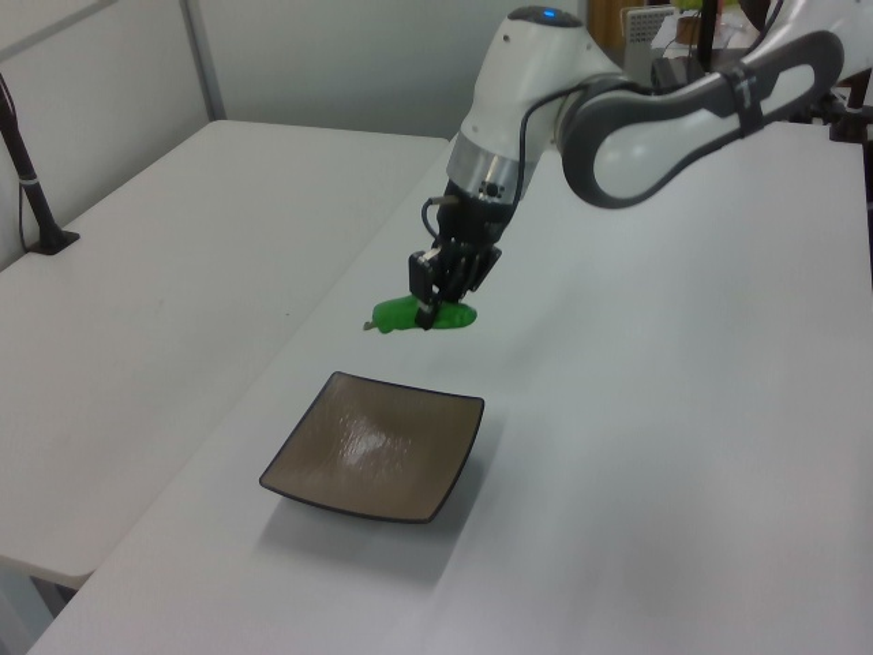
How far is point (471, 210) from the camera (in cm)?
85.7
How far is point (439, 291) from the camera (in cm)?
92.1
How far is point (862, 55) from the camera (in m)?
0.757
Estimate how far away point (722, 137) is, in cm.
74.4
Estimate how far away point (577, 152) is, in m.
0.745
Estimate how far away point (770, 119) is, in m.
0.747
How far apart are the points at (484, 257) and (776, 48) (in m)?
0.373
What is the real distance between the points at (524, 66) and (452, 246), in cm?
20.4
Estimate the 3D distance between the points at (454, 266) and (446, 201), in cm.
7.3
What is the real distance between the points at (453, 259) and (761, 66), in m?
0.355
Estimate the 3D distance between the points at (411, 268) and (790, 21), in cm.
42.9
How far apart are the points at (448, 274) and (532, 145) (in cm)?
17.2
